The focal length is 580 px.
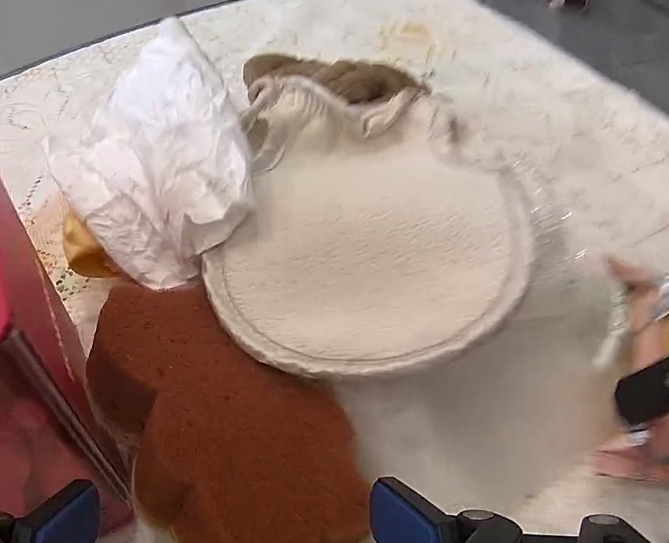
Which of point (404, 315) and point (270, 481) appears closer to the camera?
point (270, 481)

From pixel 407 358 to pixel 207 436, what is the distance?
0.231 feet

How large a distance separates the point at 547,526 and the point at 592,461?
0.034 m

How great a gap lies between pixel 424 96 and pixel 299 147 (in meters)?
0.068

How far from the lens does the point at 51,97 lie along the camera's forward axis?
1.380 feet

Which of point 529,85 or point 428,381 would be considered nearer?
point 428,381

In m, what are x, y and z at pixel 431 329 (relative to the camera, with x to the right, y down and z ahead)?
(0.033, 0.019, 0.195)

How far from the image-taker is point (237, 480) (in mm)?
149

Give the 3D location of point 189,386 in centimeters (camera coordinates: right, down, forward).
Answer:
(-4.4, 3.5, 17.2)

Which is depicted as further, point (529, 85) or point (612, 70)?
point (612, 70)

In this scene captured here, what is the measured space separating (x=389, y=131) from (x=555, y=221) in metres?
0.084

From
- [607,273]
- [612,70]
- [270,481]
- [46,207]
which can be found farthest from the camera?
[612,70]

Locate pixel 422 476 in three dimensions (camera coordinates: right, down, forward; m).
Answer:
(0.035, 0.076, 0.208)

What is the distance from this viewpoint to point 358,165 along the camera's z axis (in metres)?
0.239

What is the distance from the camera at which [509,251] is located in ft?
0.679

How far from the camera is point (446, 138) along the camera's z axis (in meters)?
0.251

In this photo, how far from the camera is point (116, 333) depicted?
17.9 centimetres

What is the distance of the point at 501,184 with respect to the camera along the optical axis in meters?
0.225

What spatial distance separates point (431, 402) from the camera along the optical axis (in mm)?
230

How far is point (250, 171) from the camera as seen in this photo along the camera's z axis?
0.213 metres

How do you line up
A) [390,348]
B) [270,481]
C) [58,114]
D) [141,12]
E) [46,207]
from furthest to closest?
[141,12], [58,114], [46,207], [390,348], [270,481]

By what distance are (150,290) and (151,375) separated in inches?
1.71

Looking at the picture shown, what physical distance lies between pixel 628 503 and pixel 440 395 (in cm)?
9.2
